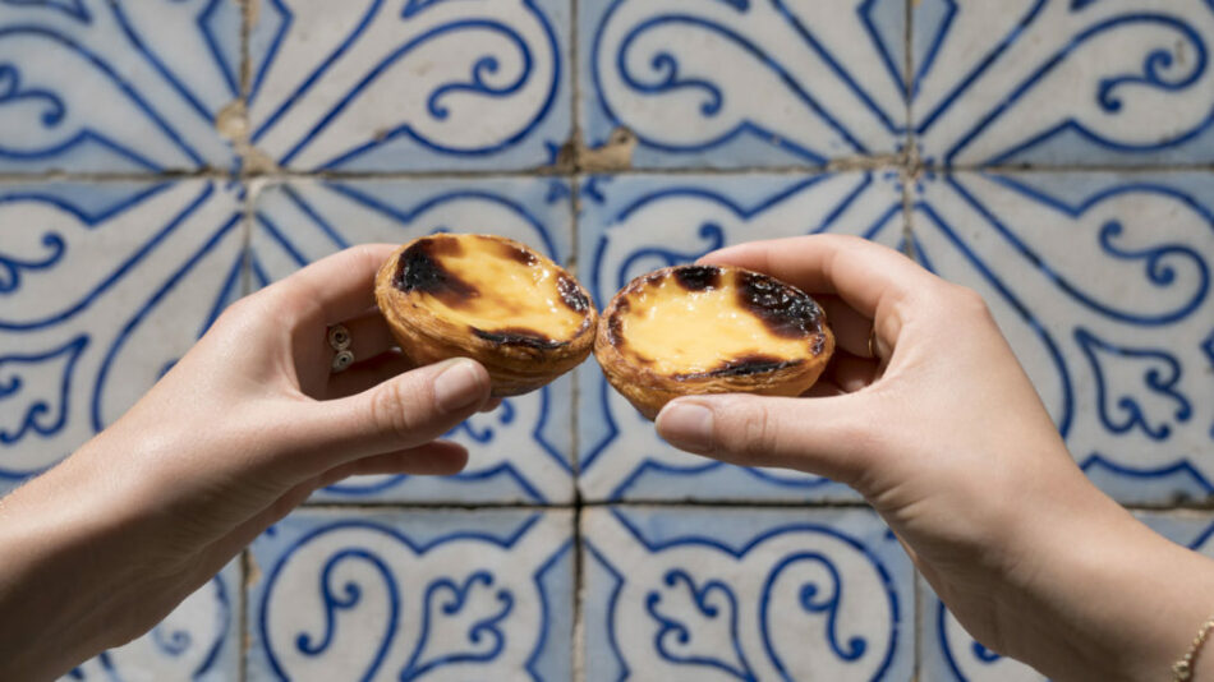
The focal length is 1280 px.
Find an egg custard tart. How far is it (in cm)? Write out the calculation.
Pixel: (709, 335)
Edge pixels: (594, 342), (832, 335)
Span in the image = sqrt((832 - 594)^2 + (342 - 335)^2) = 238 px
Real span ≈ 7.3 cm
Distance from the camera = focal length * real span / span in the image = 1280 * 7.3 / 238 = 39.3 cm
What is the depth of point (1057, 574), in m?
0.34
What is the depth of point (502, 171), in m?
0.50
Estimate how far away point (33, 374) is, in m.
0.51
